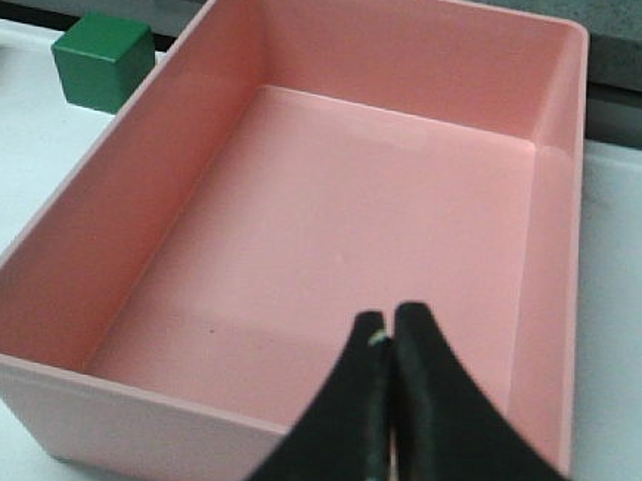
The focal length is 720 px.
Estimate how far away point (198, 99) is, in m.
0.455
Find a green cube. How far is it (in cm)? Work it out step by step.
Location: (104, 56)
Opposite edges: (91, 108), (110, 17)
Span in the image = √((110 − 91)² + (108 − 17)²) = 93 px
Physical span ≈ 6.7 cm
Depth = focal length × physical span ÷ span in the image = 720 × 6.7 ÷ 93 = 51.9 cm
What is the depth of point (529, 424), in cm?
32.5
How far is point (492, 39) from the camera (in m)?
0.493
